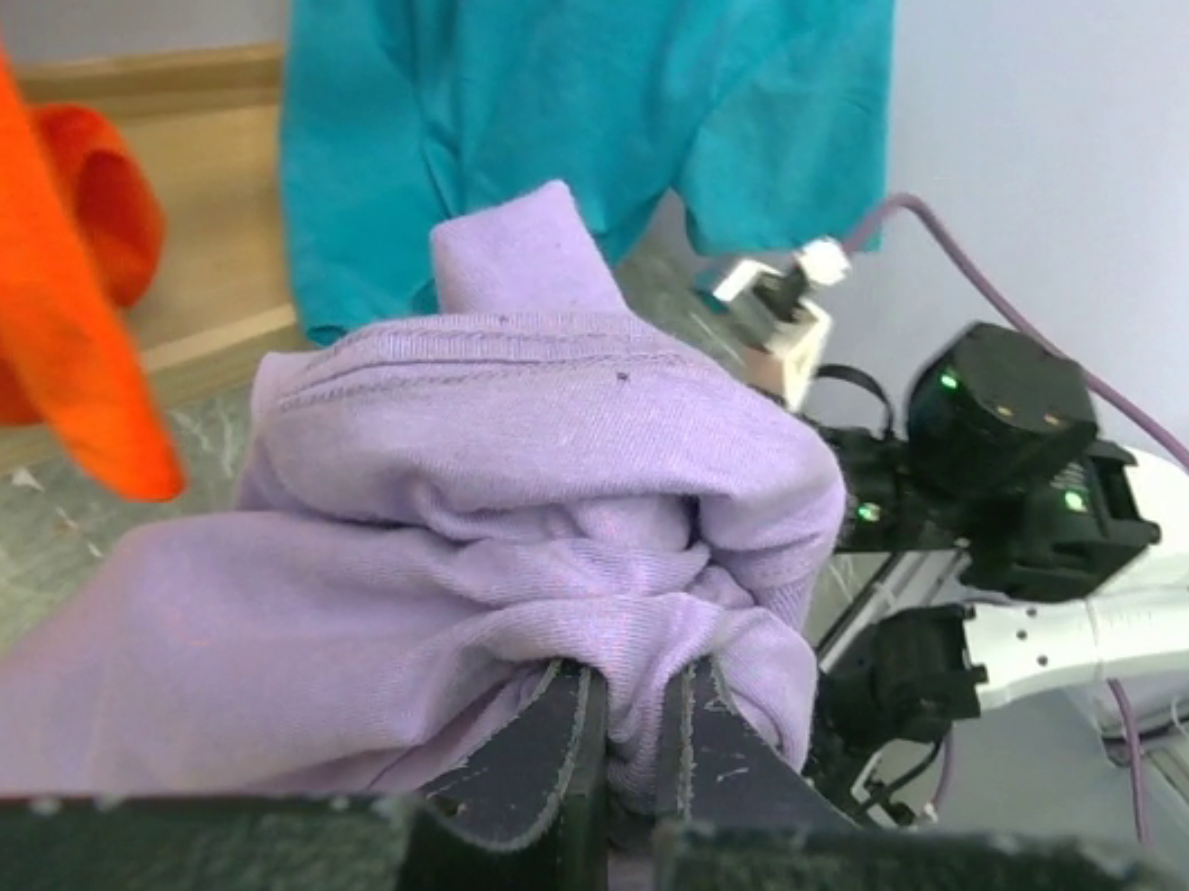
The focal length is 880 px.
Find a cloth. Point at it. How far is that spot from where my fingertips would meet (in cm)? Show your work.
Where the fingertips would meet: at (655, 649), depth: about 14.9 cm
Cloth: at (431, 111), depth: about 65.8 cm
Forward = object depth - fingertip depth = 65.8 - 14.9 = 50.9 cm
Right of the fingertips: about -18.9 cm
Down from the fingertips: about -34.5 cm
Total distance = sqrt(forward^2 + right^2 + down^2) = sqrt(50.9^2 + (-18.9)^2 + (-34.5)^2) = 64.3 cm
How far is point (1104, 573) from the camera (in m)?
0.43
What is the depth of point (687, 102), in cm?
52.8
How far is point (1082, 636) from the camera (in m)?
0.57
